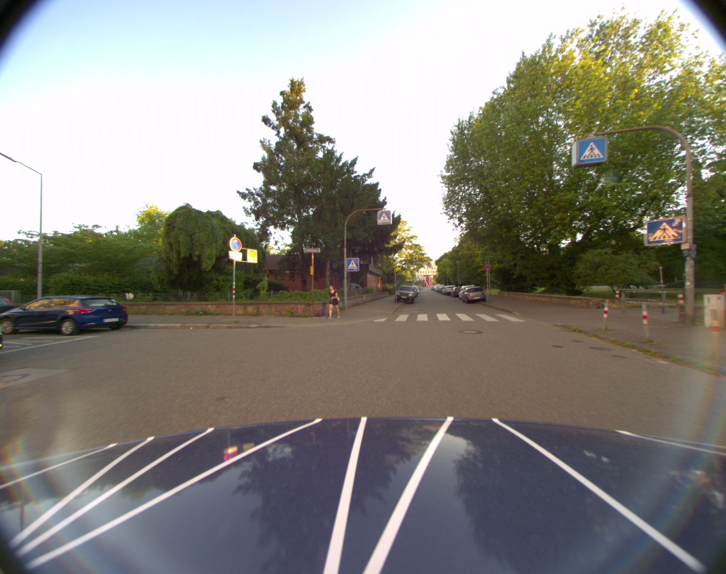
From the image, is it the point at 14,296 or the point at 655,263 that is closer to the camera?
the point at 655,263

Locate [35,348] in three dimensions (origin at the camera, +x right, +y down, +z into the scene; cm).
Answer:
(-995, 176, 772)

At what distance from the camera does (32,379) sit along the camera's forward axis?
509cm

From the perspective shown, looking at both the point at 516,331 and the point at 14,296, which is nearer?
the point at 516,331

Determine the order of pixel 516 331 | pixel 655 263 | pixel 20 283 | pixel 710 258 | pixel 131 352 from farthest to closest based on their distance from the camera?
pixel 20 283 → pixel 710 258 → pixel 655 263 → pixel 516 331 → pixel 131 352

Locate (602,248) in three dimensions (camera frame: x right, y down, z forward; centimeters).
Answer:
(1420, -249, 1523)

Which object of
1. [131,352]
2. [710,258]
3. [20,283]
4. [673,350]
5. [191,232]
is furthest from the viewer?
[20,283]

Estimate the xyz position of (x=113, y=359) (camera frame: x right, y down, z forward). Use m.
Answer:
(-6.19, 1.70, 6.29)

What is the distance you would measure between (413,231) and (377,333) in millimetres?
39523

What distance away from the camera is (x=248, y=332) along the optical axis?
9998 millimetres

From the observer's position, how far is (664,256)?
14389mm

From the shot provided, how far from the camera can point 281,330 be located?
10238 millimetres

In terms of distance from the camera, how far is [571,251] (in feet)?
60.3

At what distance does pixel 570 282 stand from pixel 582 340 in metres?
13.5

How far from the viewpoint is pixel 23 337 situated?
9439 mm

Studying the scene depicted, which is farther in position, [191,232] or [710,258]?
[710,258]

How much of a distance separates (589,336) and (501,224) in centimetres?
1668

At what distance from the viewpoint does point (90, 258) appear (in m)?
18.2

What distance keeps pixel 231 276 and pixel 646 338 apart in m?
17.3

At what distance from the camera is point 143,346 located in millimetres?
7633

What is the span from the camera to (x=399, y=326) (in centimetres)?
1066

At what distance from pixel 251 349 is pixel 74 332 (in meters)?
7.43

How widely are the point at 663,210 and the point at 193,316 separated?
1065 inches
